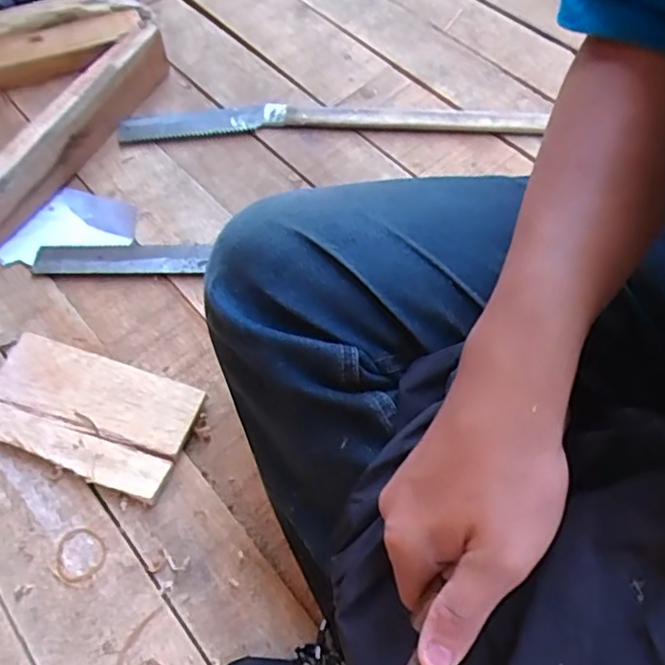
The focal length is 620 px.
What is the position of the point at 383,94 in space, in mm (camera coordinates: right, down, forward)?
(62, -287, 735)

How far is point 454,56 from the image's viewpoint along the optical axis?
30.25 inches

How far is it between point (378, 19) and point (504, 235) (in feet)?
1.879

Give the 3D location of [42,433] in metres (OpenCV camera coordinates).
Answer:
(-0.238, 0.083, 0.512)

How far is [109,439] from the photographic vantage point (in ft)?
1.674

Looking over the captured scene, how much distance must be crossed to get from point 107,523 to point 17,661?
0.337 feet

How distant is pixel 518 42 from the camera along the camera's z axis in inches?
30.52

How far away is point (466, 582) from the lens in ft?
0.835

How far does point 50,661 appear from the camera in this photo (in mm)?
442

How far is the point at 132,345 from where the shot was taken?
0.576 m

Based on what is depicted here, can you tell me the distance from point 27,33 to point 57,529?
24.41 inches

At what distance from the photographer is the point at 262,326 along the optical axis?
0.355m

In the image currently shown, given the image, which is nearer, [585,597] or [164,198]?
[585,597]

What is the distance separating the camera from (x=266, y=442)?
1.304ft

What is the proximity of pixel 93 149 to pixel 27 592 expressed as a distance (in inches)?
18.27

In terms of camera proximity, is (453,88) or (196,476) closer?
(196,476)

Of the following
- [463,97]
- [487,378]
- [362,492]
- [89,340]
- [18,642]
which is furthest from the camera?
[463,97]

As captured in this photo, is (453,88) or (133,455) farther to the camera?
(453,88)

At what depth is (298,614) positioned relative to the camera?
45.4 cm

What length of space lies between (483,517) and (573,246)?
0.119 metres

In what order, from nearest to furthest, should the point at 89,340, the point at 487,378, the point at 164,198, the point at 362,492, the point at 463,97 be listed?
the point at 487,378
the point at 362,492
the point at 89,340
the point at 164,198
the point at 463,97

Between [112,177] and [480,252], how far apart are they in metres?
0.475

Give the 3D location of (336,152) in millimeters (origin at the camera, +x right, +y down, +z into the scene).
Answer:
(4, -201, 684)
